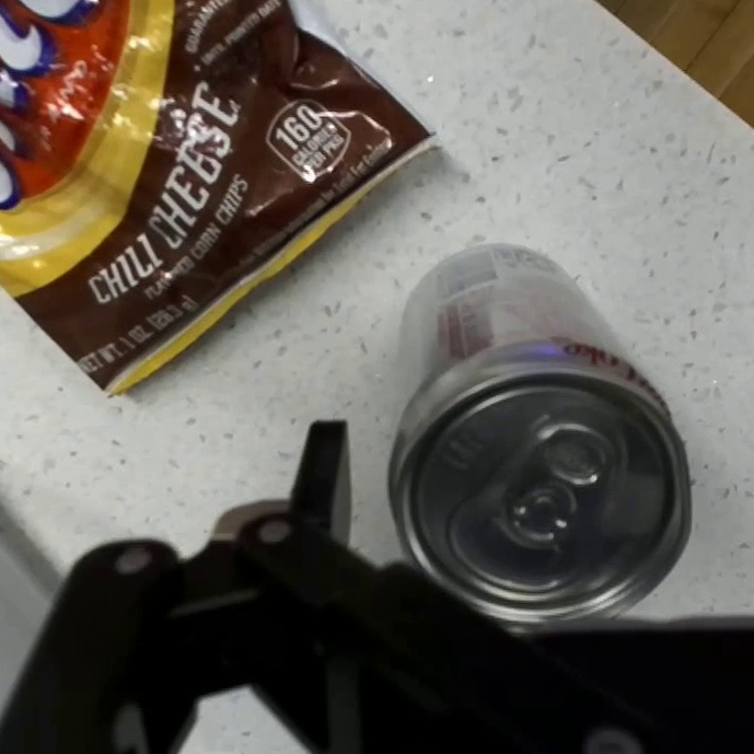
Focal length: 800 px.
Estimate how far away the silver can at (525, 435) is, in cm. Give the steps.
True span ≈ 4.7 cm
Opposite edges: (397, 435), (677, 435)
Apparent span = 677 − 397 = 280 px
Depth = focal length × true span ÷ apparent span = 800 × 4.7 ÷ 280 = 13.4 cm
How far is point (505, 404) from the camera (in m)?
0.132
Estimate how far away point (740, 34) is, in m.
0.899
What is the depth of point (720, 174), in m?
0.218
